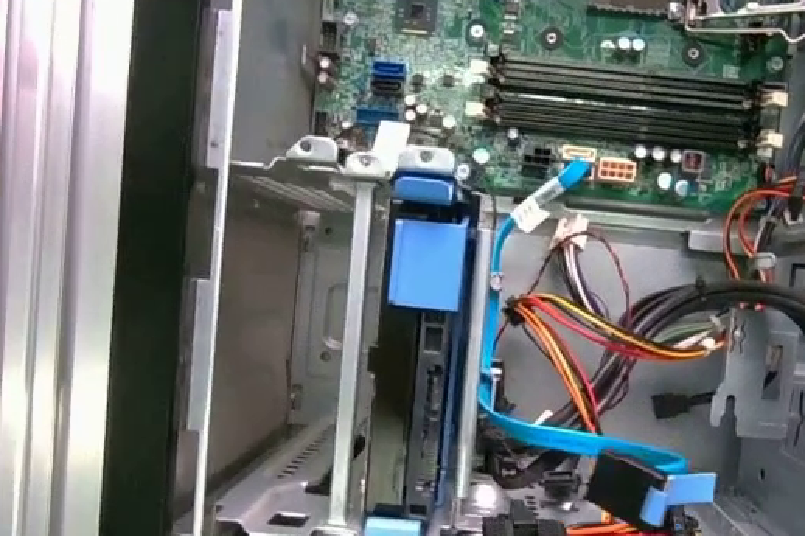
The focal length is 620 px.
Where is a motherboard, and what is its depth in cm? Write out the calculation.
Position in the image: (532, 50)
Edges: (319, 49), (785, 75)
Apparent size = sqrt((785 - 319)**2 + (75 - 49)**2) = 467 px
Actual size ~ 24.5 cm
Distance from the camera = focal length * actual size / apparent size = 620 * 24.5 / 467 = 32.5 cm
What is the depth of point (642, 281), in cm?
34.3
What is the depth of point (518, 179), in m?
0.33
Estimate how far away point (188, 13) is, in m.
0.17
